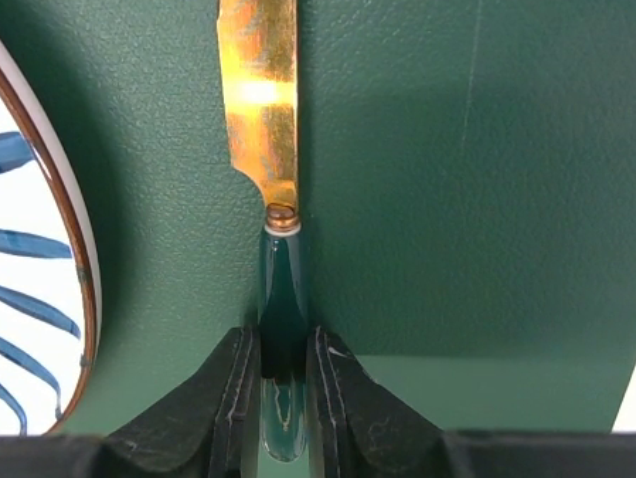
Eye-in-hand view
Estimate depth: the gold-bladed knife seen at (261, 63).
about 10.7 cm

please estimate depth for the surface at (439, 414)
about 15.8 cm

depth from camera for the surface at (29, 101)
about 10.5 cm

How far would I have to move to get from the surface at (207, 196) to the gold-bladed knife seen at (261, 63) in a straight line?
about 3.4 cm

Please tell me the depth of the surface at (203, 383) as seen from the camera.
about 9.7 cm

